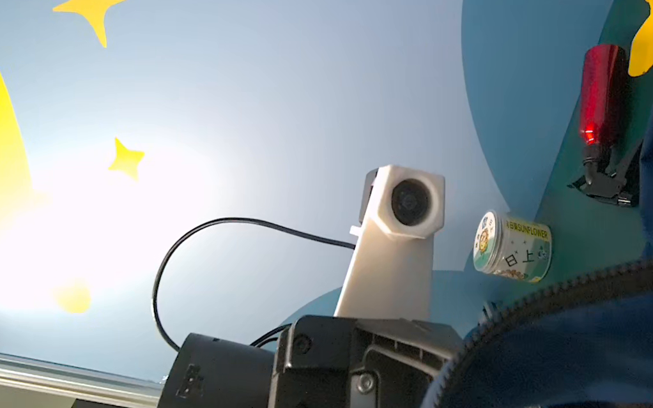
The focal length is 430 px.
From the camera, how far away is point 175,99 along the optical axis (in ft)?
2.285

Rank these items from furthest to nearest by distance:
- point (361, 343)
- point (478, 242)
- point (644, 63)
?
point (478, 242), point (644, 63), point (361, 343)

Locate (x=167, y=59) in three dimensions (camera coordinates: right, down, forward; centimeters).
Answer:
(-21.6, -19.6, 68.2)

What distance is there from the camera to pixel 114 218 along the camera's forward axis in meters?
0.758

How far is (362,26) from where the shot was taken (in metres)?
0.635

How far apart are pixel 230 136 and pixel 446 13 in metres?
0.370

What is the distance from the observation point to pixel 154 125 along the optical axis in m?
0.711

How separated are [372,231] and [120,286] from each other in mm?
687

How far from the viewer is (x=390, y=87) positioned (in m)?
0.653

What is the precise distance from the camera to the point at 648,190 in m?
0.268

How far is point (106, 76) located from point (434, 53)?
18.69 inches

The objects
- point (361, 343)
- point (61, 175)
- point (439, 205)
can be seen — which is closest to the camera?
point (361, 343)

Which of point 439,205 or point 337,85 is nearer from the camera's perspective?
point 439,205

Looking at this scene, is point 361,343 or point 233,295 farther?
point 233,295

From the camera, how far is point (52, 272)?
0.791 metres

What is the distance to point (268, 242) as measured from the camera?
0.740 m

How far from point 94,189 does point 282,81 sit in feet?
1.071

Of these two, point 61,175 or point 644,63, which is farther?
point 61,175

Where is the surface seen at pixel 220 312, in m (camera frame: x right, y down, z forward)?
(-0.167, 0.170, 0.784)

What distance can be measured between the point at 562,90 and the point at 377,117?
297 mm

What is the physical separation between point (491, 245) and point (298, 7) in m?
0.420

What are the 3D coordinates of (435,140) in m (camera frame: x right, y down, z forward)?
(0.178, -0.096, 0.666)

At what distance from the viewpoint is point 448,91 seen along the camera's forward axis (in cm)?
64.3
